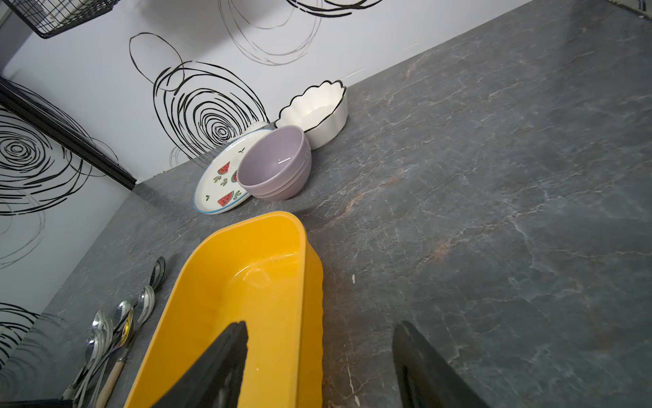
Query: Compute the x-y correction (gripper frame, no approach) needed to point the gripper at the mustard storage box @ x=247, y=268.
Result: Left 97 millimeters, down 117 millimeters
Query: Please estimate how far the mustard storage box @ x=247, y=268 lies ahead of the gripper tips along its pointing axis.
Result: 170 millimeters
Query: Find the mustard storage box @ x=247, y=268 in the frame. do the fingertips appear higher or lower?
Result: Lower
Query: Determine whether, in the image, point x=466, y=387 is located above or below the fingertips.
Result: Below
